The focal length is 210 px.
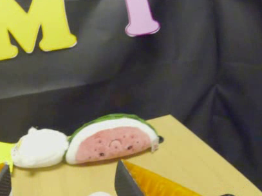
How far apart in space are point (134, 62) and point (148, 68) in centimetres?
7.8

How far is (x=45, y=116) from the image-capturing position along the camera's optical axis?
791 millimetres

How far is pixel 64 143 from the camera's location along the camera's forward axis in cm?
59.3

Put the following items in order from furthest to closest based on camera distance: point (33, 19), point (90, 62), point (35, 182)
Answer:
1. point (90, 62)
2. point (33, 19)
3. point (35, 182)

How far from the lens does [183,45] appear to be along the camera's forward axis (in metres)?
0.920

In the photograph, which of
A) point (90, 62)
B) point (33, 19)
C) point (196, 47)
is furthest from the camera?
point (196, 47)

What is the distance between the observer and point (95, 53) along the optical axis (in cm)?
79.3

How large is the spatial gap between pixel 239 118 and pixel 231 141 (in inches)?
5.93

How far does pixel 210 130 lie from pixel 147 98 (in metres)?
0.466

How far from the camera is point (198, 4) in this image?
87.0cm

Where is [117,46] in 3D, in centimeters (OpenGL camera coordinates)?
(-4.8, 23.6, -81.6)

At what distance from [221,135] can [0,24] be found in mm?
1193

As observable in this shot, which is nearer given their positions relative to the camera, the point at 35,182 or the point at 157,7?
the point at 35,182

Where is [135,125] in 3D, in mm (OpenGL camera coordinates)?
(18, -95, -629)

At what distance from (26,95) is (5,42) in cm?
25.7

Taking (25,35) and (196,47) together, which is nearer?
(25,35)

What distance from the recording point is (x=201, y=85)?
1.001m

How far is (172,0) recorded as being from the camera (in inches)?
33.14

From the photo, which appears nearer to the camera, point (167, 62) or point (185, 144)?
point (185, 144)

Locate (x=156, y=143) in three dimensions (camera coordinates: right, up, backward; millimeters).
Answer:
(87, -166, -652)

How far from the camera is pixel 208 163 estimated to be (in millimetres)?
591

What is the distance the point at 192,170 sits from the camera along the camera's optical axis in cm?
56.7

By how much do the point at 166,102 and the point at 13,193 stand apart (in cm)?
77.0
